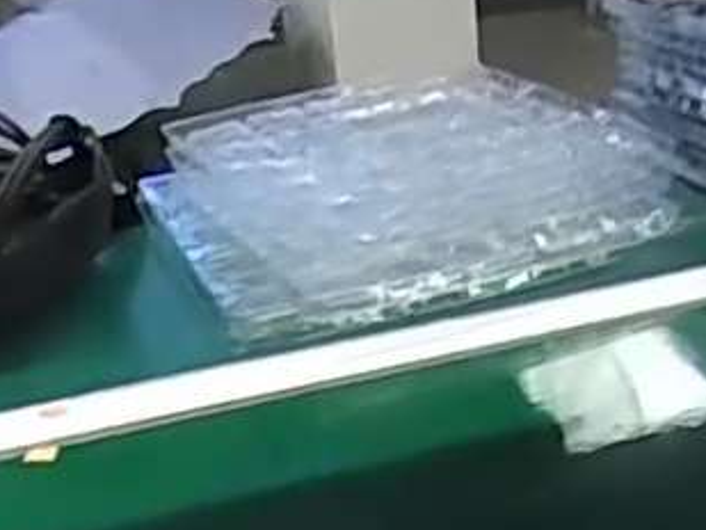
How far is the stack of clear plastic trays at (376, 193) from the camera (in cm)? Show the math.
Opposite edges: (174, 247), (645, 136)
True size ≈ 34.5 cm
Apparent size = sqrt((645 - 174)^2 + (247 - 136)^2) = 484 px
Focal length ≈ 1340 px
Depth = focal length * true size / apparent size = 1340 * 34.5 / 484 = 95.5 cm
